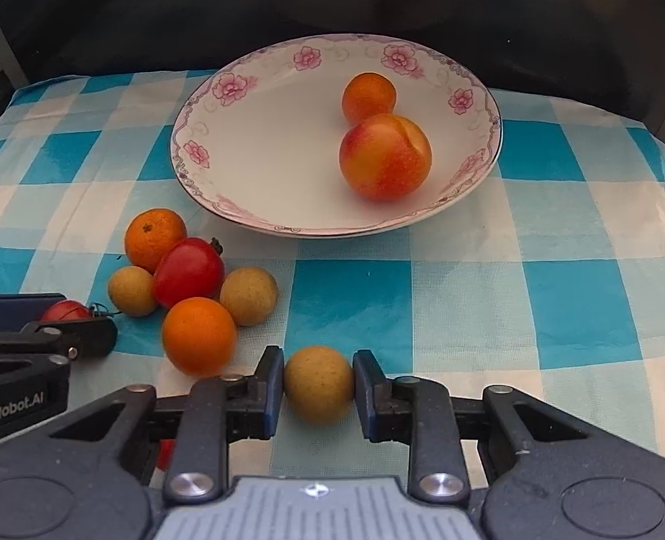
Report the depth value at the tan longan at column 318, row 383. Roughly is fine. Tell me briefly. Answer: I'd say 13 cm.
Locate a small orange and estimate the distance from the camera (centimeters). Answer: column 369, row 96, 22 cm
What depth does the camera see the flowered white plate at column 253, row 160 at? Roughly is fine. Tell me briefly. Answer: Maybe 24 cm.
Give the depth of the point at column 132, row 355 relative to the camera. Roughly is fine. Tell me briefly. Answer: I'd say 18 cm.
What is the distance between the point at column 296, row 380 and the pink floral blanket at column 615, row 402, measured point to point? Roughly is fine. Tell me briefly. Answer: I don't see a pink floral blanket.
